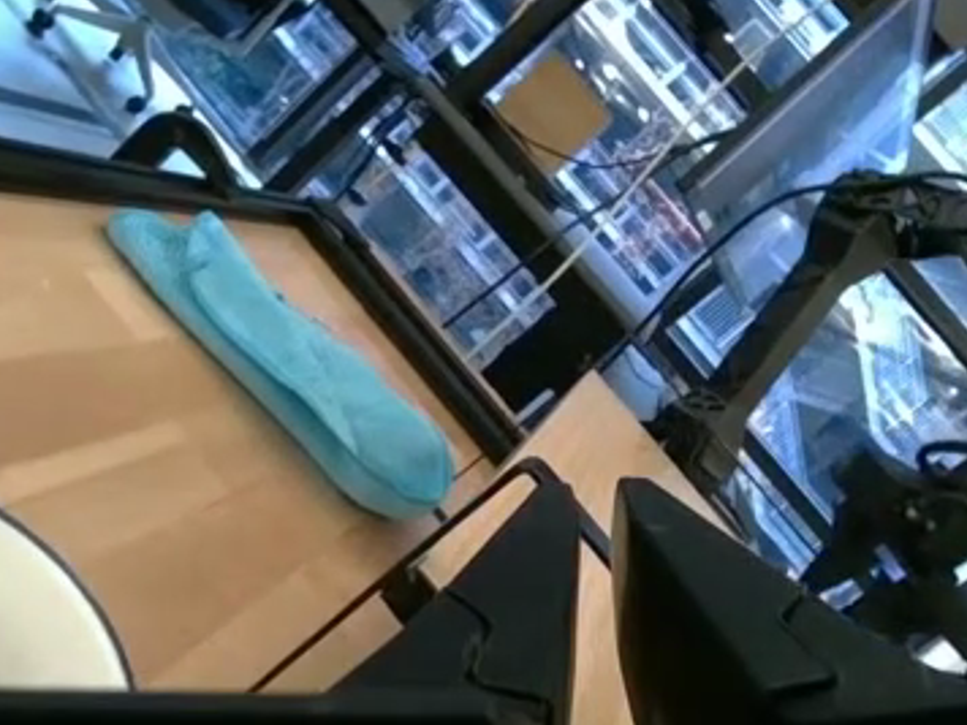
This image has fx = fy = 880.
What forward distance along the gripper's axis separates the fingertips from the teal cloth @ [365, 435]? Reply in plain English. Roughly 37.6 cm.
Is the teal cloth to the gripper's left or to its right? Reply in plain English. Left, that's it.
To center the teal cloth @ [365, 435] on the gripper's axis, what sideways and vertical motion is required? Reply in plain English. You'd move 8.6 cm to the left and 16.0 cm down.
